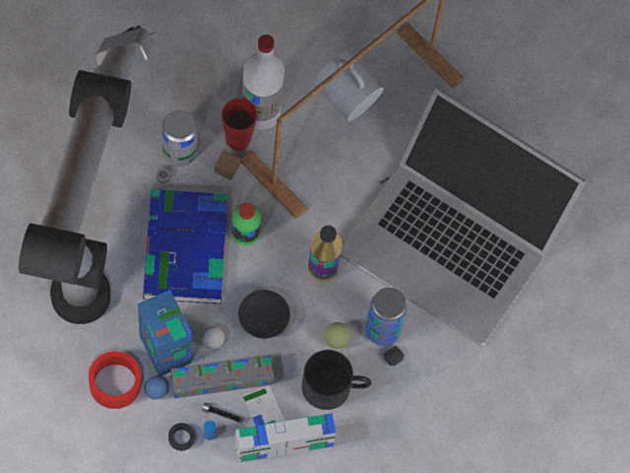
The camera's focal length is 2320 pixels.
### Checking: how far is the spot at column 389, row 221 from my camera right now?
Looks like 440cm.

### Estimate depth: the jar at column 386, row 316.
That's 419cm.

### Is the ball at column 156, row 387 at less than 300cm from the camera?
No

